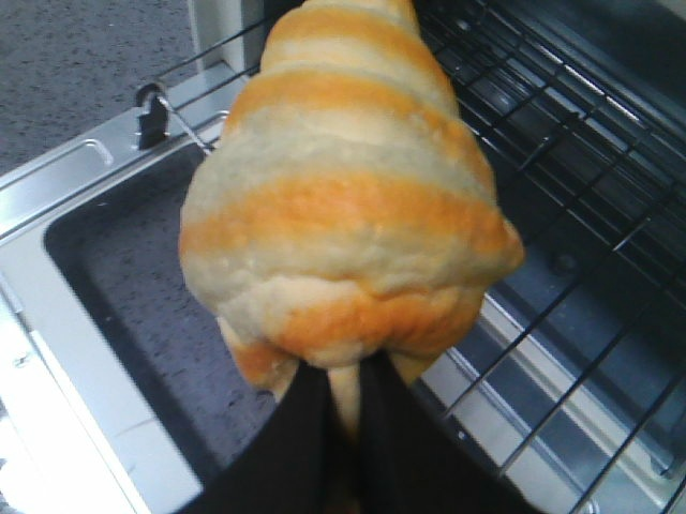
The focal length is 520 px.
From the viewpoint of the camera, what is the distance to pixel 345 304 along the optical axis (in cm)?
10.2

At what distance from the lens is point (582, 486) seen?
0.206m

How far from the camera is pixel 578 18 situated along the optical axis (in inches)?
11.57

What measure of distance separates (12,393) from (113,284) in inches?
2.58

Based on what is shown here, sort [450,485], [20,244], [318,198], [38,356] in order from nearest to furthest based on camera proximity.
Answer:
[450,485], [318,198], [38,356], [20,244]

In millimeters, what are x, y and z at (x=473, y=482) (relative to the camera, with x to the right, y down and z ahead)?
(16, 29, 66)

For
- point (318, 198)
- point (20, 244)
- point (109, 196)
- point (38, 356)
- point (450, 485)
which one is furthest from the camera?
point (109, 196)

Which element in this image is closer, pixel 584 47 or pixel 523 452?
pixel 523 452

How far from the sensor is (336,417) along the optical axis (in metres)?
0.096

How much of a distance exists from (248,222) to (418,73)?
0.054 meters

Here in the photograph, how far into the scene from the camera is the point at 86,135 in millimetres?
258

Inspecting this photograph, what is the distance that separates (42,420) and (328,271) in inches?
6.14

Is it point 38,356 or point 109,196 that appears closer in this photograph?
point 38,356

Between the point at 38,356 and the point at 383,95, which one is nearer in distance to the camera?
the point at 383,95

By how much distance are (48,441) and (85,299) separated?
60mm

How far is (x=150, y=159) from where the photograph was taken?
259mm

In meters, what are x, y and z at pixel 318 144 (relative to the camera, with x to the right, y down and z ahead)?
(-0.006, -0.021, 0.110)

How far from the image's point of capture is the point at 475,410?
215 millimetres

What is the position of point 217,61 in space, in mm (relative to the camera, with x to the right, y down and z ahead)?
(-70, -99, 283)

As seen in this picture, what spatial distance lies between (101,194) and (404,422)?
0.213 m

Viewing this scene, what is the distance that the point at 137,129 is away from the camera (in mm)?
259

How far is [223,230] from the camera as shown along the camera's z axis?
0.369 feet
